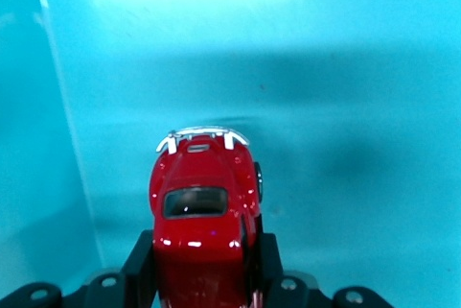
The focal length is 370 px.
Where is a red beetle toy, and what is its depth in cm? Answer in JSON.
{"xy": [205, 248], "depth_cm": 12.9}
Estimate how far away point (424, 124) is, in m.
0.199
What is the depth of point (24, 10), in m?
0.176
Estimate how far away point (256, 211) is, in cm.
14.5
